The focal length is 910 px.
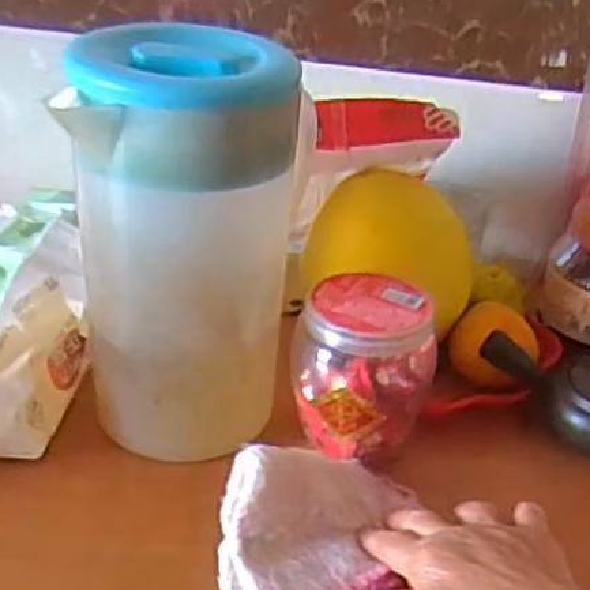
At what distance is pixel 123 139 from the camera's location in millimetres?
504

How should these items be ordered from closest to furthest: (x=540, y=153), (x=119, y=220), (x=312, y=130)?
(x=119, y=220) → (x=312, y=130) → (x=540, y=153)

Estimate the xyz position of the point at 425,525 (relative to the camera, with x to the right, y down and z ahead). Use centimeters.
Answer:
(7.6, 13.4, 51.6)

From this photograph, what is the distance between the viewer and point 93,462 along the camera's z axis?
632 mm

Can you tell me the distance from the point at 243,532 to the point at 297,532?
0.04 m

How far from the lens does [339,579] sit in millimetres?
520

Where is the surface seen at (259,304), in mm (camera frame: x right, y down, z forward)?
(-22, 6, 582)

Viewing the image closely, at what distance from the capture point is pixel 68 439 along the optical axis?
648 millimetres

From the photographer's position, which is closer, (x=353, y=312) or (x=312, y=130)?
(x=353, y=312)

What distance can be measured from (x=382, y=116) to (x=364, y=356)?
187 millimetres

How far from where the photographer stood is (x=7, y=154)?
98.0cm

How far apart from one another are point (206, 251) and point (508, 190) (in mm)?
440

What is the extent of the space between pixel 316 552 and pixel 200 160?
9.40 inches

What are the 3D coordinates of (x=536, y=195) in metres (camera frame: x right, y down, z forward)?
(0.236, -0.097, 0.881)

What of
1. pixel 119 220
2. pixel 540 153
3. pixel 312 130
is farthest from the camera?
pixel 540 153

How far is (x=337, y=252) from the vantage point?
2.210ft

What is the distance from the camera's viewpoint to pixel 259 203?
0.56m

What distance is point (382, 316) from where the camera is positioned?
22.73 inches

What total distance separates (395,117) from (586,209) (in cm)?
19.0

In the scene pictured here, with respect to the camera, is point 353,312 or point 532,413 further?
point 532,413

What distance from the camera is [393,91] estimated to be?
2.933 feet

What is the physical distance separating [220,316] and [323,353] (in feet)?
0.25

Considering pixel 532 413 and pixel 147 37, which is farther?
pixel 532 413
